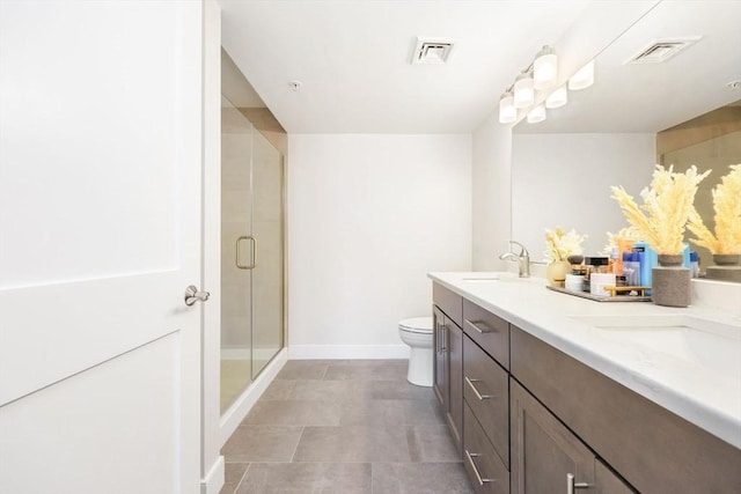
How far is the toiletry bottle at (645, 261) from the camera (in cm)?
130.0
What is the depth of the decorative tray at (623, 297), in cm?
124.8
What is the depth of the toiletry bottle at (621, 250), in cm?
140.6
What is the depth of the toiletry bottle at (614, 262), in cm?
141.9
